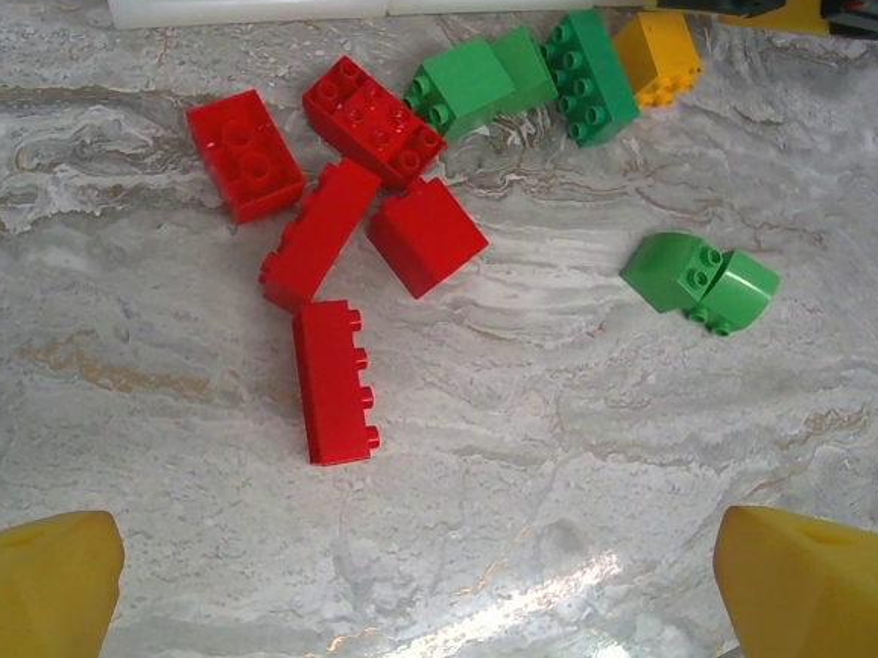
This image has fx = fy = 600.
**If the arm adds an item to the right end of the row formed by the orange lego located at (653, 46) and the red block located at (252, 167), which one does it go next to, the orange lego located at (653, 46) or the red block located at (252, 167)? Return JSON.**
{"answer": "the orange lego"}

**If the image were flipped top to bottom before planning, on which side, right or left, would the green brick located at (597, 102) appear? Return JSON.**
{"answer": "right"}

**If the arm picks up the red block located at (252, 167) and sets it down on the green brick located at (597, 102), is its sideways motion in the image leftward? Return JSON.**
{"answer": "no"}

